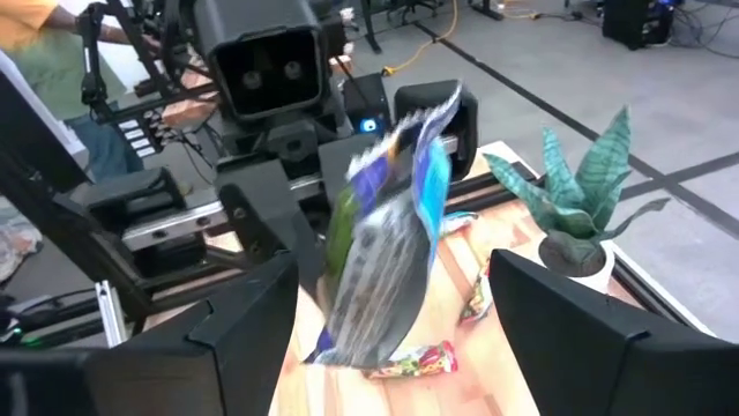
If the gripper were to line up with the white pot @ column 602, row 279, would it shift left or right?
Right, that's it.

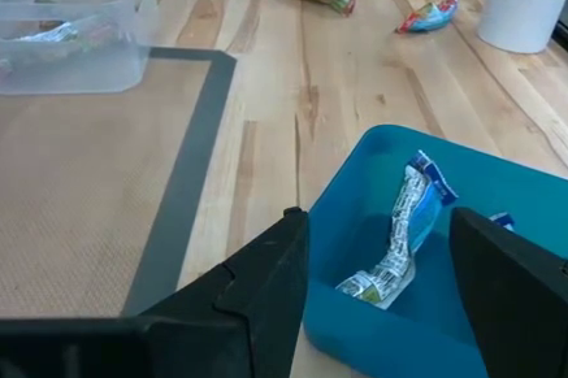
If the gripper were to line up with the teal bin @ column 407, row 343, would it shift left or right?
Right, that's it.

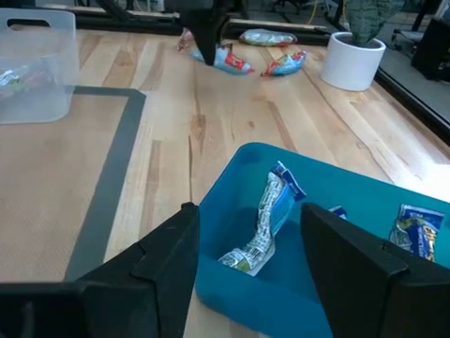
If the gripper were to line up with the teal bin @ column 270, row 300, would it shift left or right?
Right, that's it.

